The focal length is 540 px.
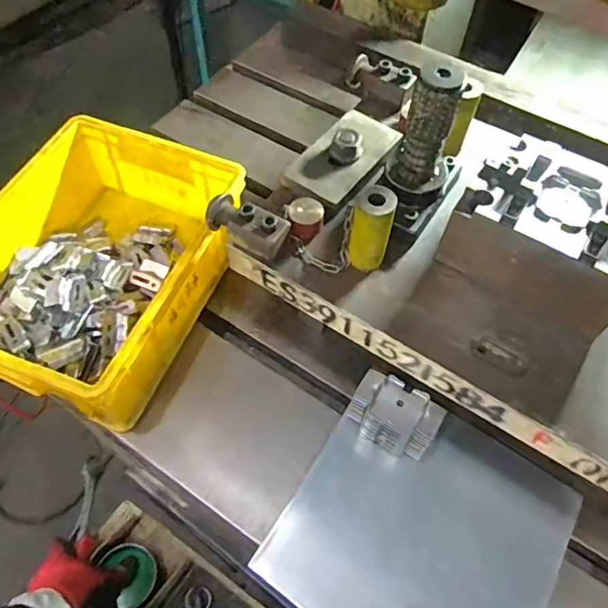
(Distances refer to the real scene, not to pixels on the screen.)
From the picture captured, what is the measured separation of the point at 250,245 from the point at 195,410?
21.3cm

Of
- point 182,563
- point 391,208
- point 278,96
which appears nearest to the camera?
point 391,208

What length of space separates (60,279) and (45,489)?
55.37 inches

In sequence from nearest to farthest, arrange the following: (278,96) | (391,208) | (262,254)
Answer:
(391,208)
(262,254)
(278,96)

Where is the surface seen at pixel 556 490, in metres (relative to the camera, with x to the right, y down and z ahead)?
(0.275, 0.202, 0.609)

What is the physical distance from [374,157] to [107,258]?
36.4 cm

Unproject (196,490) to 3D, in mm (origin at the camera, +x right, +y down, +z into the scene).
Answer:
(-118, 204, 608)

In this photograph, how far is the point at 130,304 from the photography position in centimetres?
66.5

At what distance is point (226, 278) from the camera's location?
0.78 metres

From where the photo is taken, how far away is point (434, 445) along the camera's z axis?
638 mm

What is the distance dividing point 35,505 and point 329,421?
1.54 m

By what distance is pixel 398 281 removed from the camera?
598 mm

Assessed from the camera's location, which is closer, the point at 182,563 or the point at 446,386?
the point at 446,386

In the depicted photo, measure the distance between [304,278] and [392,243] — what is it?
0.11 metres

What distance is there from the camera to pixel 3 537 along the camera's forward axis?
5.771 ft

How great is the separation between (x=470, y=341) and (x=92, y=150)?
0.57 metres

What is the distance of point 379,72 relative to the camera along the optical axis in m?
0.74

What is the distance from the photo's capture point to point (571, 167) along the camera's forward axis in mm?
555

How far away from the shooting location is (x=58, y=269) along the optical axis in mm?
656

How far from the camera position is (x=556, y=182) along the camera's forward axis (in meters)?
0.55

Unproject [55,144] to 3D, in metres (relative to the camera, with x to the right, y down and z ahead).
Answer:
(-0.329, -0.212, 0.707)

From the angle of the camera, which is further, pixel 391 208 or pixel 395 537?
pixel 395 537

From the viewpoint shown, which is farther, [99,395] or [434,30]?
[434,30]
